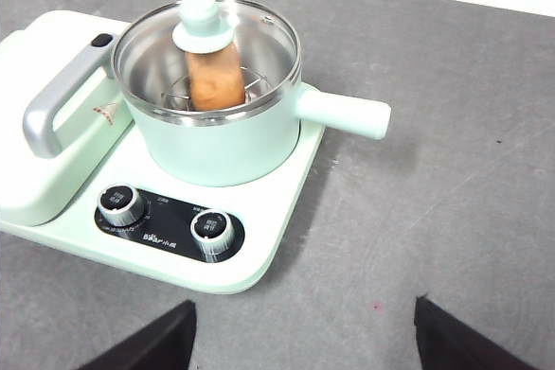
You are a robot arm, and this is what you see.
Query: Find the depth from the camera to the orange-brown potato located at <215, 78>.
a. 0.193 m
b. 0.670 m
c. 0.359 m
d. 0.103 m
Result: c
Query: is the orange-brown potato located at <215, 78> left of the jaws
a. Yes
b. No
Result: a
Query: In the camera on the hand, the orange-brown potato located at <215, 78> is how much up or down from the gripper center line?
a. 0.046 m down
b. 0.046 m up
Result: b
